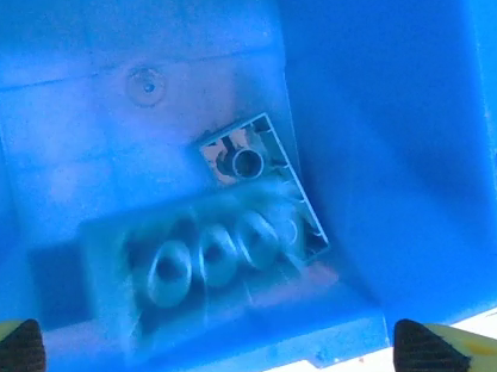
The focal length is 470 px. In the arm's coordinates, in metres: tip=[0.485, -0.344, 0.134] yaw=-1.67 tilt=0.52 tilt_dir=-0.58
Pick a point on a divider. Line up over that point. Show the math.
Divider: at (392, 104)
Going straight down, the gripper lands at: (158, 255)
Offset right in the image ≈ 0.062 m
Offset up in the image ≈ 0.055 m
Image right, in the arm's axes = (cos(yaw), sin(yaw)) = (cos(-1.67), sin(-1.67)) = (-0.099, -0.995)
Image up, in the arm's axes = (-sin(yaw), cos(yaw)) = (0.995, -0.099)
Move = offset right · image right + offset up · image up = 0.062 · (-0.099, -0.995) + 0.055 · (0.995, -0.099) = (0.049, -0.067) m
Goal = tip + move = (0.485, -0.344) + (0.049, -0.067) = (0.534, -0.411) m
Distance to move = √(0.049² + (-0.067)²) = 0.083 m
Lined up already (within 0.02 m)? 0.083 ≥ 0.02, so no
